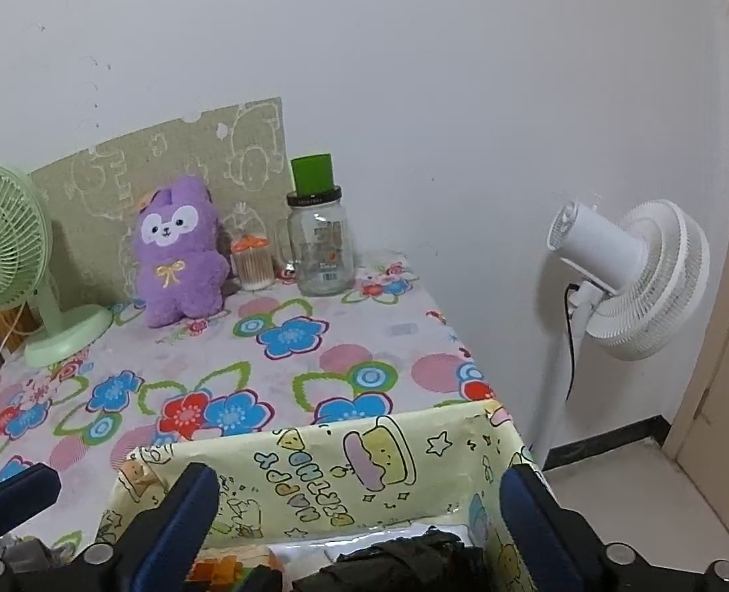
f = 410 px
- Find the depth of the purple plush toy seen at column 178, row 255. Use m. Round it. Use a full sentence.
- Seen from the camera, the purple plush toy seen at column 178, row 255 lies at a depth of 0.53 metres.
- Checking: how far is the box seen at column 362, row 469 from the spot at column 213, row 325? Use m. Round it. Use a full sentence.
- Taking depth into account, the box seen at column 362, row 469 and the spot at column 213, row 325 are 0.39 metres apart.
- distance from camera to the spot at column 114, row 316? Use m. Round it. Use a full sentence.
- The estimated depth of the spot at column 114, row 316 from the camera is 0.60 metres.
